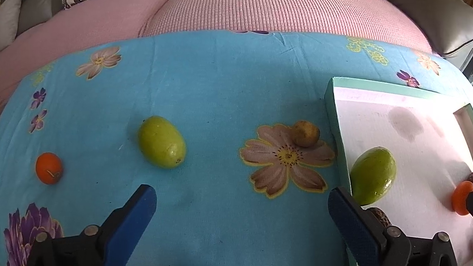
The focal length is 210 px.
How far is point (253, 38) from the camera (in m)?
0.285
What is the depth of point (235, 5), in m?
0.361
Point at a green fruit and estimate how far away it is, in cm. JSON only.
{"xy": [163, 146], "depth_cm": 15.8}
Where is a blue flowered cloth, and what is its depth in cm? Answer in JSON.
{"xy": [241, 214], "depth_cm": 15.1}
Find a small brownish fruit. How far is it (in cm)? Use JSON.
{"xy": [305, 133], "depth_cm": 17.5}
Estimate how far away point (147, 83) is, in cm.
23.5
